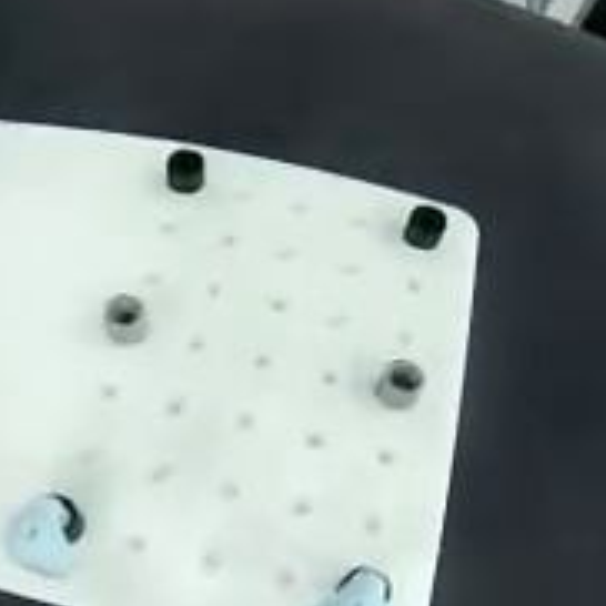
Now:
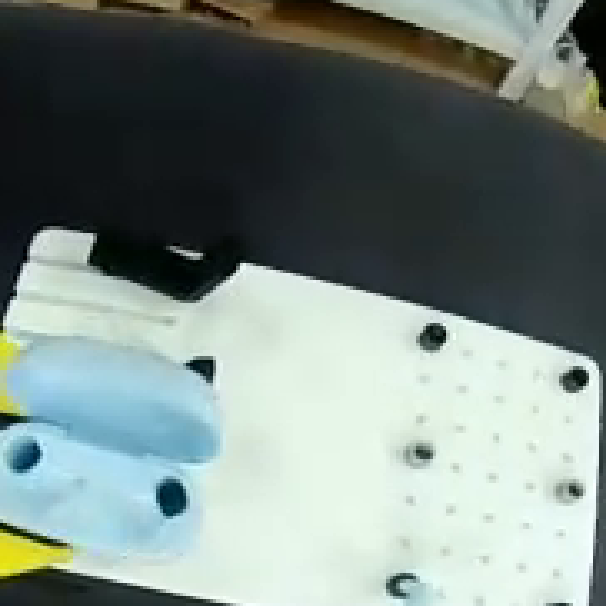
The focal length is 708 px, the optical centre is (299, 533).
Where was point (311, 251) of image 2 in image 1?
[67, 101]
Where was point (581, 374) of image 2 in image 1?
[434, 221]
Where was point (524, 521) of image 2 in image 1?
[312, 431]
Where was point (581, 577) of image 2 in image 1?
[420, 532]
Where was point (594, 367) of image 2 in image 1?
[460, 215]
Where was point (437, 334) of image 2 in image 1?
[191, 167]
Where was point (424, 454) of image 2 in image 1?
[134, 320]
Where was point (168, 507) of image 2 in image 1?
moved
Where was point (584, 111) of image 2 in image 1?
hidden
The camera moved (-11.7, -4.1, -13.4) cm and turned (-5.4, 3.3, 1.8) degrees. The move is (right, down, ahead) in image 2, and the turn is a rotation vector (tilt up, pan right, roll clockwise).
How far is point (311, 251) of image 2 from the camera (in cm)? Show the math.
In image 1: (67, 101)
Lens distortion: too large to triangulate
Estimated depth ≈ 33.3 cm
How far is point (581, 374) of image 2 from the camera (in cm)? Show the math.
In image 1: (434, 221)
Lens distortion: too large to triangulate
Estimated depth ≈ 33.3 cm
